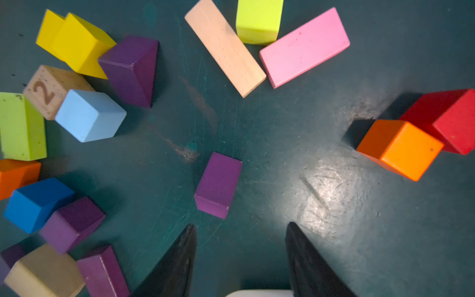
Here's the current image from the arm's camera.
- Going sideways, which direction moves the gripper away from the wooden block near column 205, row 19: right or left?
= right
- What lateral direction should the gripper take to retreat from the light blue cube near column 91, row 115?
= right
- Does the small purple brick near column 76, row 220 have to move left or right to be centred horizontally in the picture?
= right
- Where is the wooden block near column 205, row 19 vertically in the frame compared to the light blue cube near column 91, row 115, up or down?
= up
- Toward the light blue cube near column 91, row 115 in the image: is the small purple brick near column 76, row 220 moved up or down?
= up
